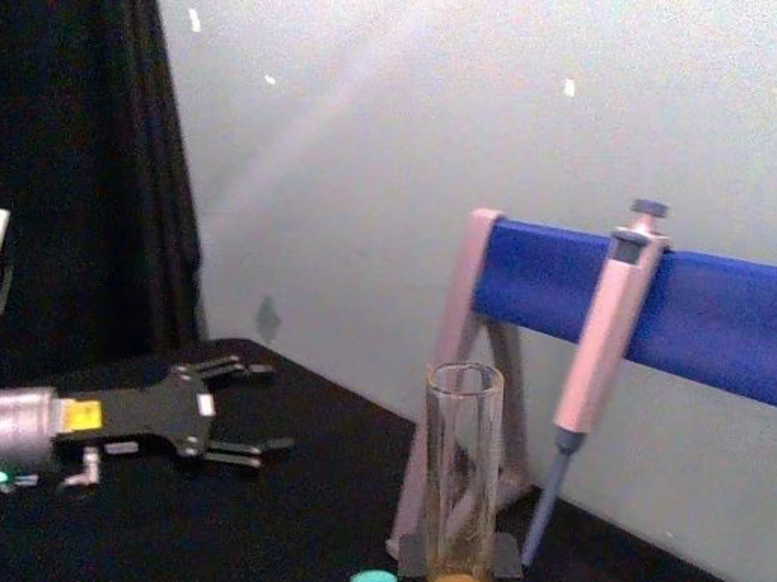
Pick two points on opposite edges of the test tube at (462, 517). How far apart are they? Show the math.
Real size ≈ 1.5 cm
Edge pixels: (425, 517), (493, 518)
Size in pixels = √((493 - 425)² + (518 - 517)²) = 68 px
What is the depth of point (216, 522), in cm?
51.4
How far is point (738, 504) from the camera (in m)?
0.46
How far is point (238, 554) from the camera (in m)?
0.48
